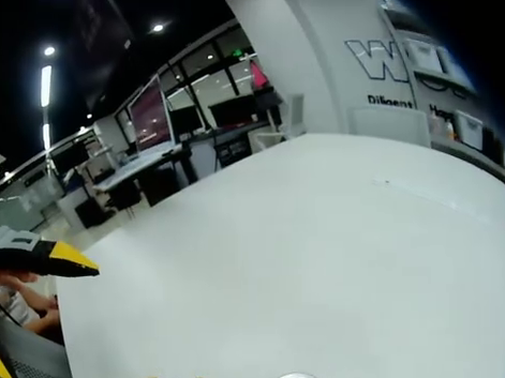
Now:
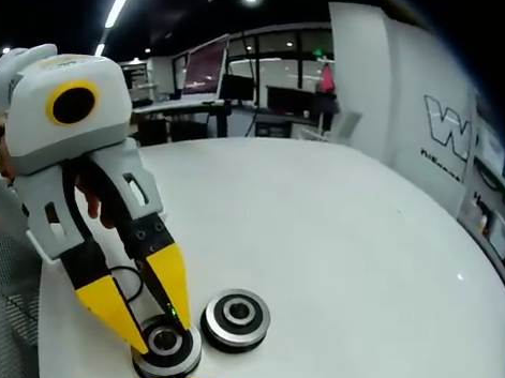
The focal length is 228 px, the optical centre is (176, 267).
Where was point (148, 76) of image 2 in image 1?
[100, 141]
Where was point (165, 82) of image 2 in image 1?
[117, 141]
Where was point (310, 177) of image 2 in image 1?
[296, 191]
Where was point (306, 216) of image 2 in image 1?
[314, 244]
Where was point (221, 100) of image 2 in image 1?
[178, 145]
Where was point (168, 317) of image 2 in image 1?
out of view
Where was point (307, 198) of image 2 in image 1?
[305, 220]
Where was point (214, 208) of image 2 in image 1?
[224, 277]
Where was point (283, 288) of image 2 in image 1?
[325, 343]
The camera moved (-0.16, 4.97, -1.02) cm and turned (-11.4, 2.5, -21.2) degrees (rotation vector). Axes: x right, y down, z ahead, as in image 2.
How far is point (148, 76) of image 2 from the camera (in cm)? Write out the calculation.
In image 1: (100, 141)
Lens distortion: too large to triangulate
Depth ≈ 374.8 cm
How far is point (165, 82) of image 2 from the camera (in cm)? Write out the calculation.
In image 1: (117, 141)
Lens distortion: too large to triangulate
Depth ≈ 393.6 cm
